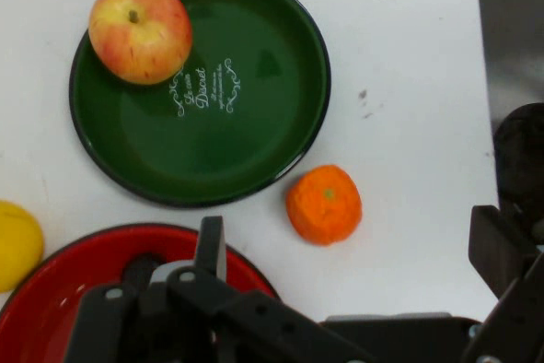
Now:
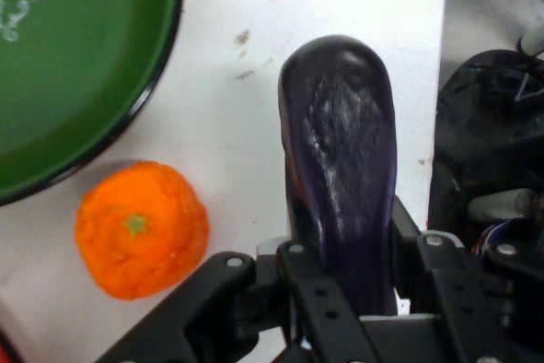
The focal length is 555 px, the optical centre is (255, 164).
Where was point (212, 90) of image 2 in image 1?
[349, 126]
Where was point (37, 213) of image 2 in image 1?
[257, 207]
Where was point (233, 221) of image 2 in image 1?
[375, 200]
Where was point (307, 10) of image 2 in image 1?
[400, 73]
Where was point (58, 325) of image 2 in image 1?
[279, 272]
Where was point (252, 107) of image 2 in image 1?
[376, 132]
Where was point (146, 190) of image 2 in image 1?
[331, 175]
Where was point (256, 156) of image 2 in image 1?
[383, 160]
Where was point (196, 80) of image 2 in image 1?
[339, 121]
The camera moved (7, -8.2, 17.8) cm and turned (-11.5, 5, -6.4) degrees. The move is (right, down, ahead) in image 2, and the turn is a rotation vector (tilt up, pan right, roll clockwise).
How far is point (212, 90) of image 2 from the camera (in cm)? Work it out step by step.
Same point in image 1: (349, 126)
Lens distortion: small
Corrected for the turn = (349, 126) rotated by (11.5, -5, 6.4) degrees = (312, 21)
Parallax in x = 312 − 212 = 100 px
Pixels from centre = 312 − 255 = 57 px
Depth = (focal length × move right − pixels from centre × move ahead) ÷ parallax = (555 × 7 − 57 × 17.8) ÷ 100 = (3885 − 1014.6) ÷ 100 = 2870.4 ÷ 100 = 28.7 cm
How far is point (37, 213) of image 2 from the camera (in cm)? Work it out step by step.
Same point in image 1: (257, 207)
Lens distortion: small
Corrected for the turn = (257, 207) rotated by (11.5, -5, 6.4) degrees = (210, 93)
Parallax in x = 210 − 37 = 173 px
Pixels from centre = 210 − 255 = -45 px
Depth = (focal length × move right − pixels from centre × move ahead) ÷ parallax = (555 × 7 − (-45) × 17.8) ÷ 173 = (3885 − (-801)) ÷ 173 = 4686 ÷ 173 = 27.1 cm
